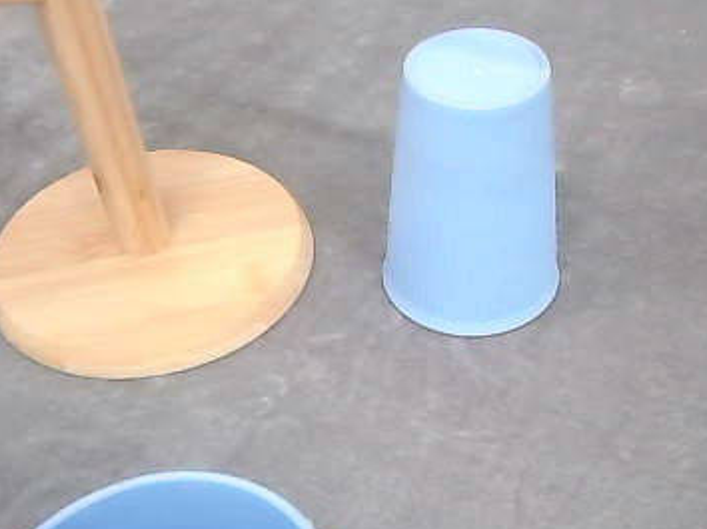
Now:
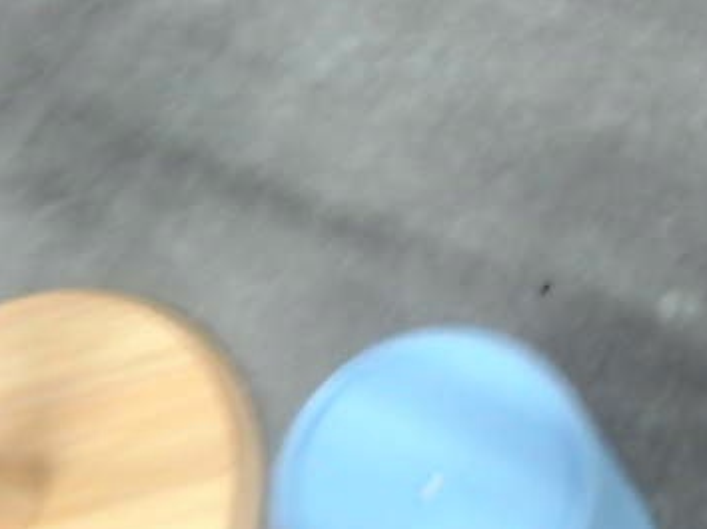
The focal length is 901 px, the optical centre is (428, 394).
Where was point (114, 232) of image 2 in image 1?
[199, 136]
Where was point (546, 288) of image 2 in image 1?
hidden
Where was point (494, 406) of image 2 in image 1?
[499, 46]
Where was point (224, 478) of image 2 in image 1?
[292, 226]
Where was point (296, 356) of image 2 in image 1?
[327, 188]
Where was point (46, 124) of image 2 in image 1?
[145, 88]
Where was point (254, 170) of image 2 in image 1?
[291, 111]
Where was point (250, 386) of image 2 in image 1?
[298, 201]
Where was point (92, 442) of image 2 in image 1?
[203, 211]
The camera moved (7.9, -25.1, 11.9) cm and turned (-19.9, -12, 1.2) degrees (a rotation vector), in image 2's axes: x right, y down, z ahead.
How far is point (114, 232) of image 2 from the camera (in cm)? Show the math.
Same point in image 1: (199, 136)
Lens distortion: small
With the camera's turn undone = (199, 136) rotated by (19.9, 12, -1.2) degrees = (362, -237)
Disparity in y = -237 - 232 = -469 px
Pixels from centre = -237 - 394 = -631 px
Depth = (focal length · move down - pixels from centre · move ahead) / disparity = (901 · (-25.1) - (-631) · 11.9) / (-469) = (-22615.1 - (-7508.9)) / (-469) = -15106.2 / (-469) = 32.2 cm
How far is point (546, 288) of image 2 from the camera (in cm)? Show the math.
Same point in image 1: hidden, so can't triangulate
Estimated depth ≈ 28.1 cm
